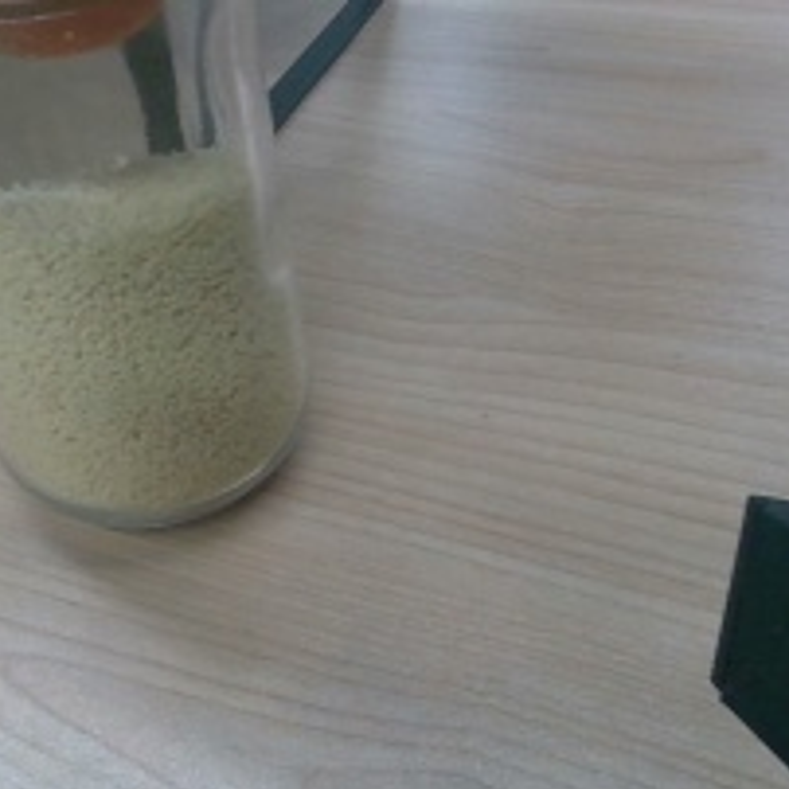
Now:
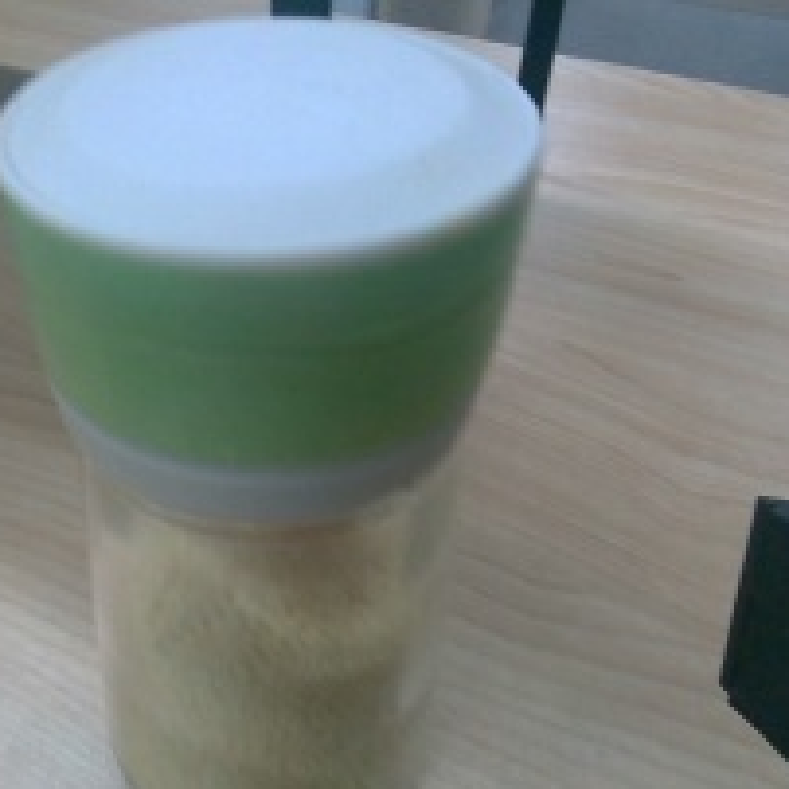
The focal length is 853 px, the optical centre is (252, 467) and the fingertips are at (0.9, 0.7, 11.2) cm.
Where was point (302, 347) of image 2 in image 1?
out of view
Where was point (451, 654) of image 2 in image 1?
[331, 358]
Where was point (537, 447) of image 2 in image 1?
[414, 193]
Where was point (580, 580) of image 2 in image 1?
[458, 287]
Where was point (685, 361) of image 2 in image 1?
[557, 111]
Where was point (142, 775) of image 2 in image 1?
[29, 472]
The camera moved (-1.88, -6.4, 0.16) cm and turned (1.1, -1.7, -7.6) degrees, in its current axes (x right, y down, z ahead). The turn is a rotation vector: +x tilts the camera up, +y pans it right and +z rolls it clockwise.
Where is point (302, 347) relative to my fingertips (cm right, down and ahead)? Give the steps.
Match in image 1: out of view, so can't triangulate
Depth ≈ 9.9 cm
Right of the camera = (x − centre x) × depth ÷ focal length = (302 − 252) × 9.9 ÷ 853 = 0.6 cm
Down from the camera = (y − centre y) × depth ÷ focal length = (347 − 467) × 9.9 ÷ 853 = -1.4 cm
Offset = (right, down, depth) − fingertips = (0.6, -1.4, 9.9) − (0.9, 0.7, 11.2) = (-0.3, -2.1, -1.3) cm
Between the fingers? no
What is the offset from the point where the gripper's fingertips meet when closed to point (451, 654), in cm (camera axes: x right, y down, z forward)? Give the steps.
Match in image 1: (331, 358)
Lens distortion: small
With the camera's turn undone = (331, 358) rotated by (-1.1, 1.7, 7.6) degrees = (369, 387)
Parallax in y = 387 − 654 = -267 px
Pixels from centre = 387 − 467 = -80 px
Depth = (focal length × move down − pixels from centre × move ahead) ÷ parallax = (853 × (-6.4) − (-80) × 0.16) ÷ (-267) = (-5459.2 − (-12.8)) ÷ (-267) = -5446.4 ÷ (-267) = 20.4 cm
Right of the camera = (x − centre x) × depth ÷ focal length = (451 − 252) × 20.4 ÷ 853 = 4.8 cm
Down from the camera = (y − centre y) × depth ÷ focal length = (654 − 467) × 20.4 ÷ 853 = 4.5 cm
Offset = (right, down, depth) − fingertips = (4.8, 4.5, 20.4) − (0.9, 0.7, 11.2) = (3.9, 3.8, 9.2) cm
Between the fingers? no
